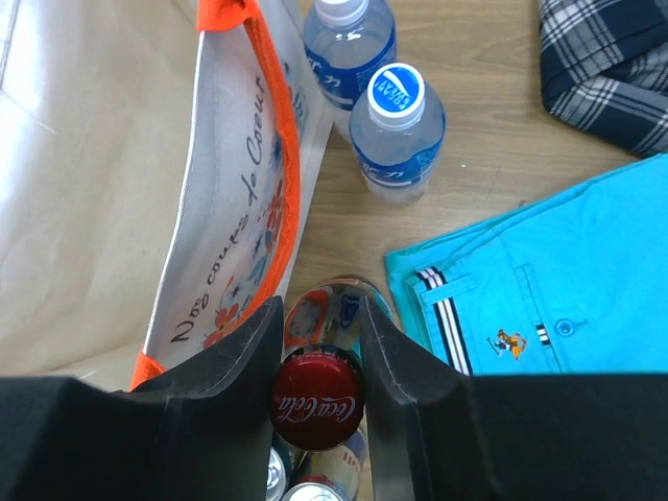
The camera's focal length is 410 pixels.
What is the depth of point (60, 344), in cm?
30.1
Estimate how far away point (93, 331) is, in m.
0.332
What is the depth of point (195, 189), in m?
0.185
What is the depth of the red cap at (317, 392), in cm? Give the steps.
Actual span ≈ 2.6 cm
Opposite edges: (317, 346), (317, 450)
Span in the image = 450 - 346 = 104 px
Depth = focal length * actual span / span in the image = 410 * 2.6 / 104 = 10.2 cm
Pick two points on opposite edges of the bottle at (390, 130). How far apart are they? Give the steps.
Actual span ≈ 6.0 cm
Opposite edges: (352, 116), (439, 149)
Span in the image = sqrt((439 - 352)^2 + (149 - 116)^2) = 93 px
